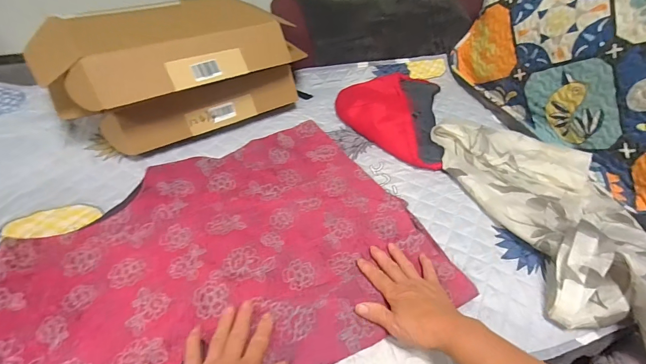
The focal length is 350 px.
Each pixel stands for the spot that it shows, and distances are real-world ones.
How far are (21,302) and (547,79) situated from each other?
1119 mm

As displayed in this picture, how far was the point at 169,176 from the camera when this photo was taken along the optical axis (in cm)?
66.4

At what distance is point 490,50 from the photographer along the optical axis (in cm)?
101.4

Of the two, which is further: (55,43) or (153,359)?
(55,43)

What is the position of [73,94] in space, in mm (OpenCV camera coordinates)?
(-405, -144, 598)

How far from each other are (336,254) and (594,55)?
75.5cm

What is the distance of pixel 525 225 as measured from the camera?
586mm

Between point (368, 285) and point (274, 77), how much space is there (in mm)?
505

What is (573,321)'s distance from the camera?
486 millimetres

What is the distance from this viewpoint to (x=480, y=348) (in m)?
0.369

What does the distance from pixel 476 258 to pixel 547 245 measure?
0.366 feet

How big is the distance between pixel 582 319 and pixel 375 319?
30.3cm

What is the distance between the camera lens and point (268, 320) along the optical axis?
473 millimetres

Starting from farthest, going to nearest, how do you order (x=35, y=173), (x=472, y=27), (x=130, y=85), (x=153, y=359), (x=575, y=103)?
(x=472, y=27), (x=575, y=103), (x=35, y=173), (x=130, y=85), (x=153, y=359)

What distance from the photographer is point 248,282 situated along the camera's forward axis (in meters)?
0.516

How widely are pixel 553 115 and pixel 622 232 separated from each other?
40.4 centimetres

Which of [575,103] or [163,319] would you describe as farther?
[575,103]

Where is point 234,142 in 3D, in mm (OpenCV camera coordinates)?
(-188, -87, 772)

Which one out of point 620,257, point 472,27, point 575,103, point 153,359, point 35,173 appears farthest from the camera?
point 472,27

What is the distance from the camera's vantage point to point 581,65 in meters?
0.793

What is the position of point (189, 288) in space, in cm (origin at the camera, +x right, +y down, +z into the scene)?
(-18.2, 14.5, 50.4)

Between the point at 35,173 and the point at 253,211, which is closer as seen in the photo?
the point at 253,211

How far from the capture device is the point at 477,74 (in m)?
1.060
